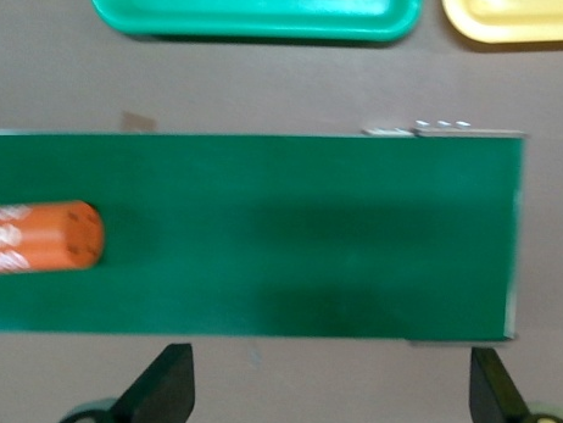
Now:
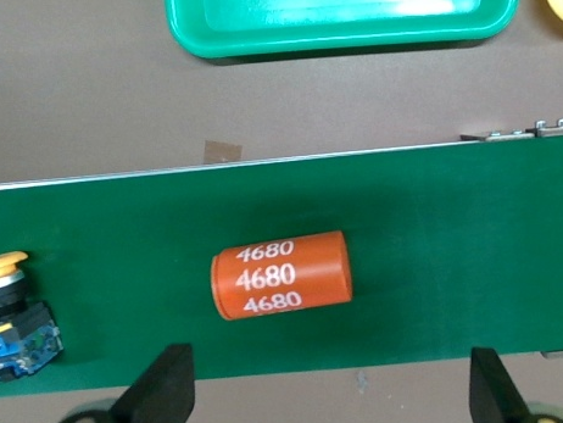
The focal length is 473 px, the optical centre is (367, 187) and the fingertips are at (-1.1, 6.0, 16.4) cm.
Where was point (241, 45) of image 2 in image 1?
[162, 24]
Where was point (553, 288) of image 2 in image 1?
[424, 279]
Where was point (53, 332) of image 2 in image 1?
out of view
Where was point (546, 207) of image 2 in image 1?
[422, 203]
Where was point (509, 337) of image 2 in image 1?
[382, 322]
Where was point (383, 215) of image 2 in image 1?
[280, 194]
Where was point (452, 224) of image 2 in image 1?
[337, 209]
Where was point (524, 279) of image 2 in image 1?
[398, 269]
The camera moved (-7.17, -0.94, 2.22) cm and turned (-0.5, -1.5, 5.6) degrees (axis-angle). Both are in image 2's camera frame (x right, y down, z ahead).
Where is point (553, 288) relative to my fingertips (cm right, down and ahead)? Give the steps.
Match in image 1: (424, 279)
Lens distortion: small
Corrected for the turn = (424, 279) rotated by (0.5, 1.5, -5.6) degrees = (445, 268)
Parallax in x = 445 − 553 = -108 px
Pixels from centre = 445 − 367 = 78 px
Depth = (focal length × move right − pixels from centre × move ahead) ÷ parallax = (473 × (-7.17) − 78 × 2.22) ÷ (-108) = (-3391.41 − 173.16) ÷ (-108) = -3564.57 ÷ (-108) = 33.0 cm
Right of the camera = (x − centre x) × depth ÷ focal length = (553 − 367) × 33.0 ÷ 473 = 13.0 cm
Down from the camera = (y − centre y) × depth ÷ focal length = (288 − 187) × 33.0 ÷ 473 = 7.0 cm
From the fingertips = (right, down, depth) − fingertips = (13.0, 7.0, 33.0) − (-1.1, 6.0, 16.4) = (14.1, 1.0, 16.6) cm
Would closing now pinch that exact spot? no
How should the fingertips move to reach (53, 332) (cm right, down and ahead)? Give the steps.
Match in image 1: out of view, so can't triangulate
Depth by eye ≈ 31.6 cm
Right of the camera ≈ -21.3 cm
Down from the camera ≈ 9.8 cm
From the fingertips = (right, down, depth) − fingertips = (-21.3, 9.8, 31.6) − (-1.1, 6.0, 16.4) = (-20.2, 3.8, 15.2) cm
Would closing now pinch that exact spot? no
